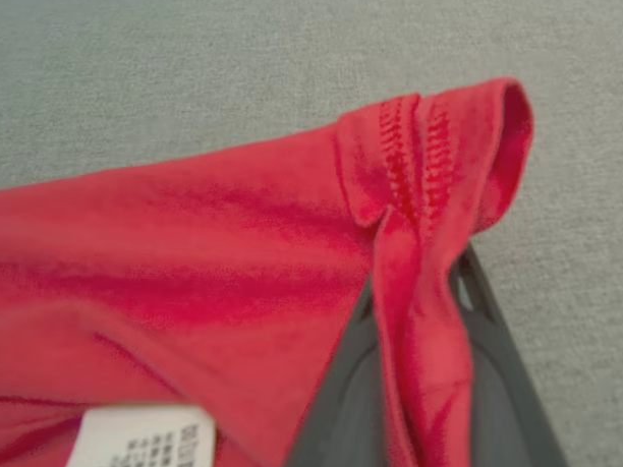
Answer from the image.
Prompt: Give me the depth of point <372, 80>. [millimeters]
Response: 206 mm

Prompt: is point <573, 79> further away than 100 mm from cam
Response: Yes

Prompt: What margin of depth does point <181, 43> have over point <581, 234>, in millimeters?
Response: 107 mm

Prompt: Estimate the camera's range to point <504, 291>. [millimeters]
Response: 136 mm

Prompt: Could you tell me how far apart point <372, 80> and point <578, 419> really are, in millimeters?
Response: 151 mm

